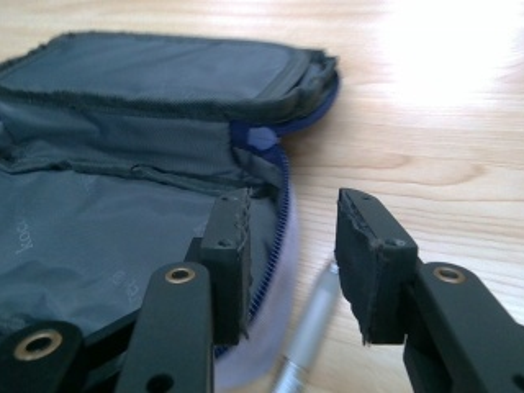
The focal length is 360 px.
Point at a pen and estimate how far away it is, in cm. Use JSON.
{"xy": [305, 346], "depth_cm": 14.8}
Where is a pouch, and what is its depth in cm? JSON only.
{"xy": [72, 179], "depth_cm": 20.3}
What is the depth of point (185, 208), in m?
0.18
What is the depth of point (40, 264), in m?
0.18
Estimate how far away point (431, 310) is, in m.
0.06
